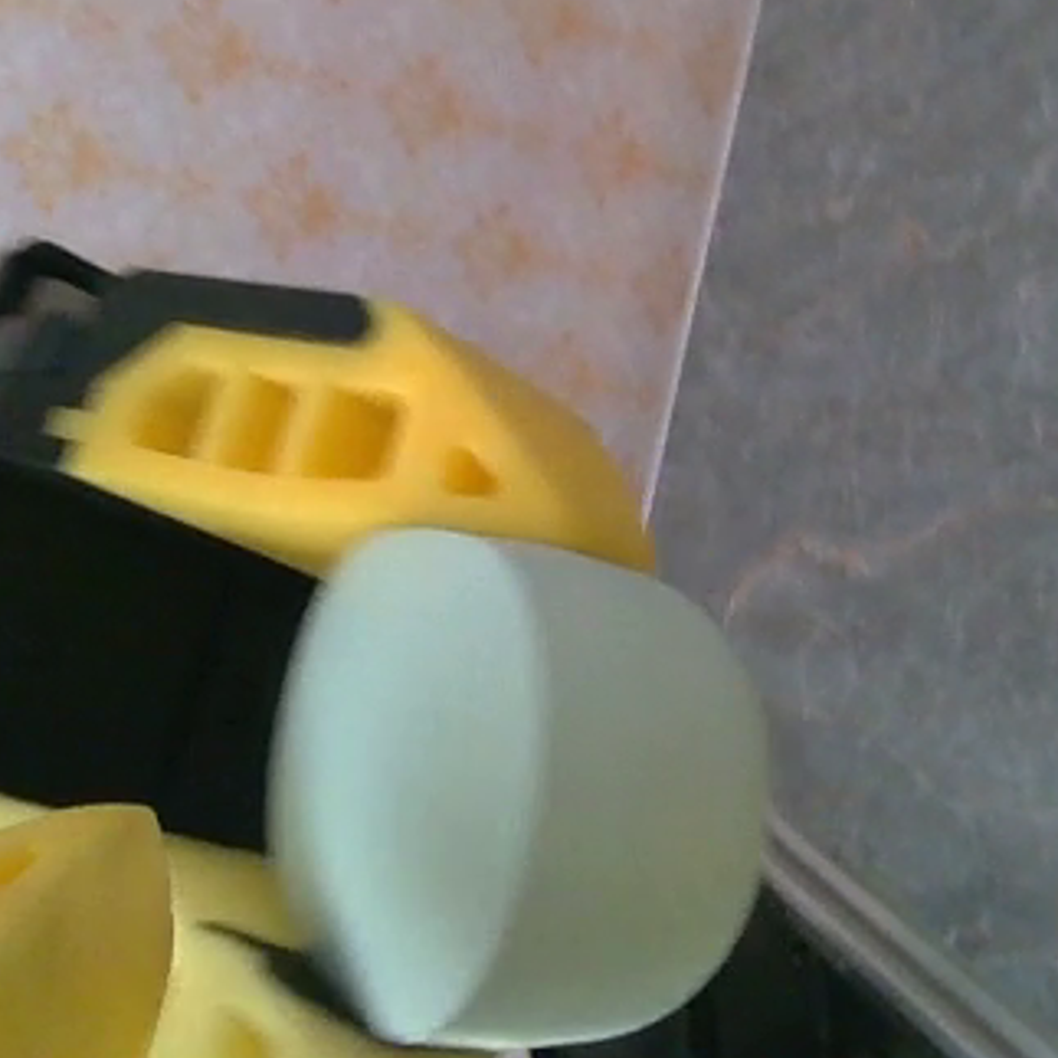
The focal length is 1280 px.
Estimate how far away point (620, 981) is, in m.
0.093
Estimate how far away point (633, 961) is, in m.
0.093
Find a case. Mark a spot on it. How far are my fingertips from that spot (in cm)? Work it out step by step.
Where the fingertips would meet: at (621, 864), depth: about 9.3 cm
Case: at (506, 787), depth: about 8.9 cm
Forward = object depth - fingertip depth = 8.9 - 9.3 = -0.4 cm
Right of the fingertips: about -0.8 cm
Down from the fingertips: about -0.7 cm
Total distance = sqrt(forward^2 + right^2 + down^2) = sqrt((-0.4)^2 + (-0.8)^2 + (-0.7)^2) = 1.1 cm
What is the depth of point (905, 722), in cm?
53.8
